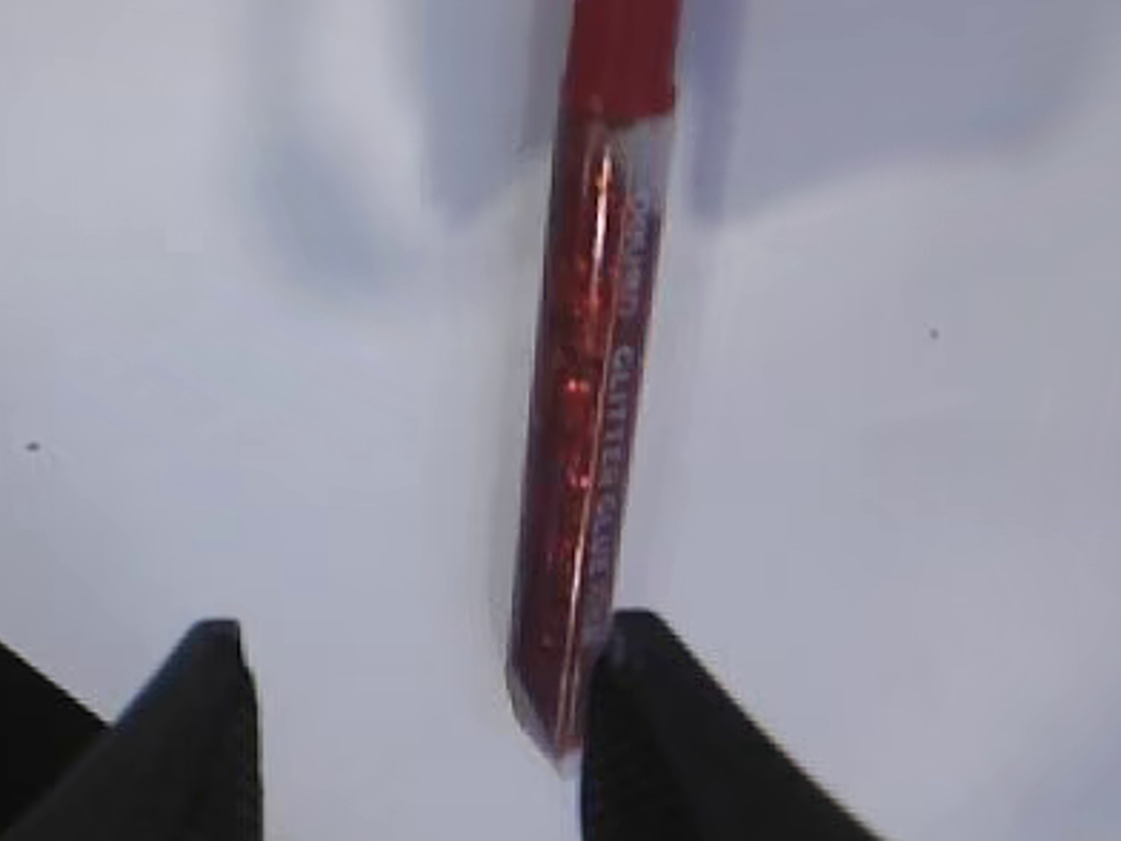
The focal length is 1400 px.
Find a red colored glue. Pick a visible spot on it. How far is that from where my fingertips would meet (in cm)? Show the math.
Where the fingertips would meet: at (413, 656), depth ~ 12.1 cm
Red colored glue: at (593, 298), depth ~ 18.0 cm
Forward = object depth - fingertip depth = 18.0 - 12.1 = 5.9 cm
Right of the fingertips ~ 2.3 cm
Down from the fingertips ~ -3.4 cm
Straight-line distance = sqrt(forward**2 + right**2 + down**2) = sqrt(5.9**2 + 2.3**2 + (-3.4)**2) = 7.2 cm
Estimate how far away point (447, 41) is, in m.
0.183
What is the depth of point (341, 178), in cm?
19.3
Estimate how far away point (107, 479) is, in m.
0.219
